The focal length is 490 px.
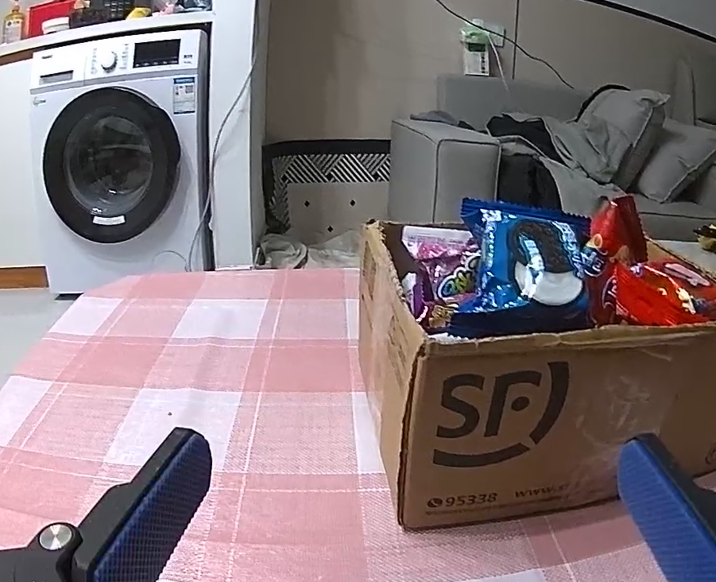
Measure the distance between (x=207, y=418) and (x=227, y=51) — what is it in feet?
6.35

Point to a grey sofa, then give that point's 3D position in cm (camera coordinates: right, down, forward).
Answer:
(441,171), at (31.5, -46.3, 183.4)

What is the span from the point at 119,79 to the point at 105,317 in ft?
5.63

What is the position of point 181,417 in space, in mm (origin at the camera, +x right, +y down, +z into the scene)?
(-147, 102, 378)

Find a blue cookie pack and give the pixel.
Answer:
(526, 275)

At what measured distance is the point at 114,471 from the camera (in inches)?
12.19

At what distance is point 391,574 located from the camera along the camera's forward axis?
23.8 cm

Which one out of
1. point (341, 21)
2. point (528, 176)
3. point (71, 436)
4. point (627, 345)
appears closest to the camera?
point (627, 345)

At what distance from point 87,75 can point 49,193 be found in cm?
53.1

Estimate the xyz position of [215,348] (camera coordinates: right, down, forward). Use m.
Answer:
(-0.146, 0.058, 0.484)

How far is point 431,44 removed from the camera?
7.953ft

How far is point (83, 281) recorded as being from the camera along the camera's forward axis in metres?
2.09

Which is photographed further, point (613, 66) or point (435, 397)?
point (613, 66)

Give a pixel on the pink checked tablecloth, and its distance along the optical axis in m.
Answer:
[269,398], 0.406 m

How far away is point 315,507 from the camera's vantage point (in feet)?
0.95

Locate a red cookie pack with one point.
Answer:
(671, 295)

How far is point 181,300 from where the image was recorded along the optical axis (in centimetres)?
59.6

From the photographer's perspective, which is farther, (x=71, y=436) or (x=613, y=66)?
(x=613, y=66)

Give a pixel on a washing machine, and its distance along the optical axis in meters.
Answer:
(121, 172), 2.058 meters

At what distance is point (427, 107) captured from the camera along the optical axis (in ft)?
8.41

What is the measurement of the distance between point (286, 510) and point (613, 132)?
2.53m

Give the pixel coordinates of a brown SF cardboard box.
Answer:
(554,420)

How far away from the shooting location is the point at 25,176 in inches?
71.98
